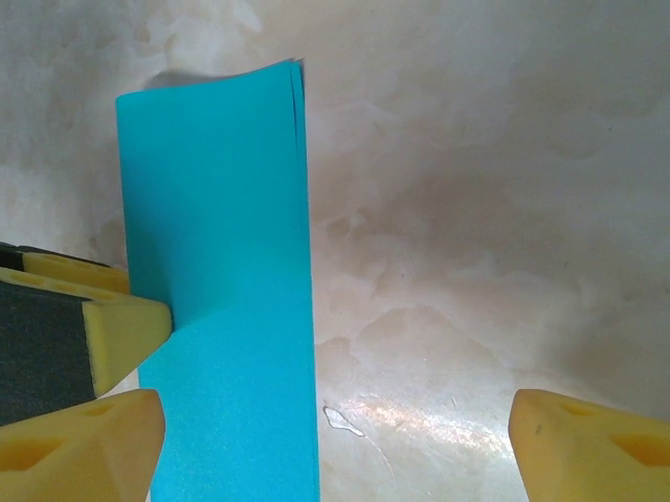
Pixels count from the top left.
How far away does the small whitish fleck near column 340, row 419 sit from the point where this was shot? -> around 5.7 in
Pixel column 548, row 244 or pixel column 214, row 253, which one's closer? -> pixel column 548, row 244
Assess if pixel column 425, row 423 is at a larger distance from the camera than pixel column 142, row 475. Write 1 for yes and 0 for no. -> 1
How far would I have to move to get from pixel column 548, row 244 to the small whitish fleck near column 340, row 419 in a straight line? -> around 3.6 in
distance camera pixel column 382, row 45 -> around 4.8 in
